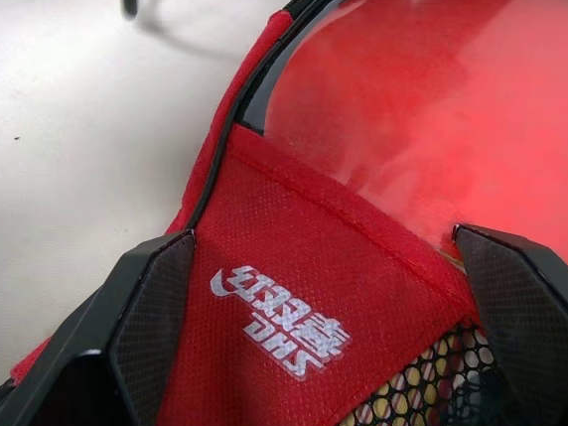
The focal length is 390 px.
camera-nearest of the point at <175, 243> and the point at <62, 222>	the point at <175, 243>
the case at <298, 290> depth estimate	95 millimetres
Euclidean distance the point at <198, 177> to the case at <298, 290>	43 millimetres
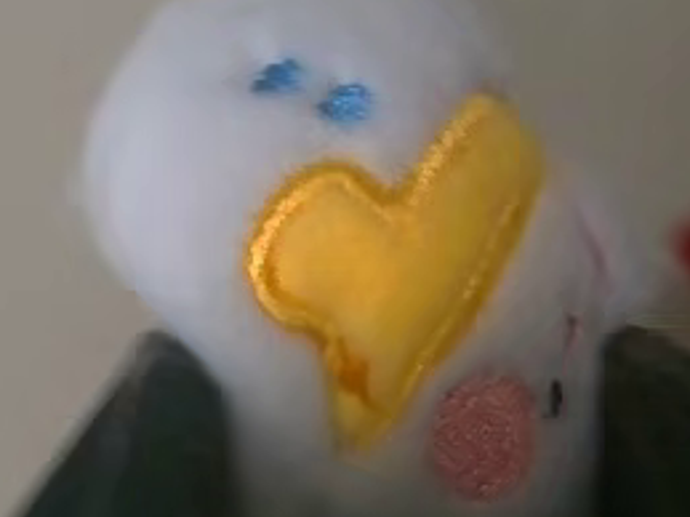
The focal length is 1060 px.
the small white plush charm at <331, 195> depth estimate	81 millimetres
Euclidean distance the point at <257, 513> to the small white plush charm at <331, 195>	26 millimetres
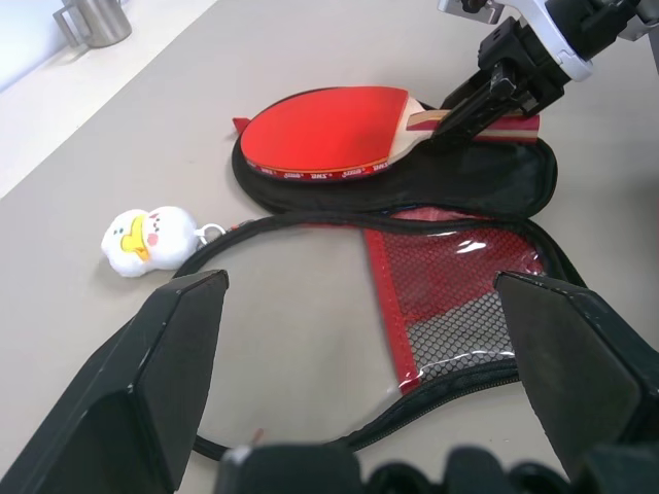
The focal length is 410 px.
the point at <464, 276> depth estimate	243 millimetres
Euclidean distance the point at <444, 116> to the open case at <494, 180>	58 millimetres
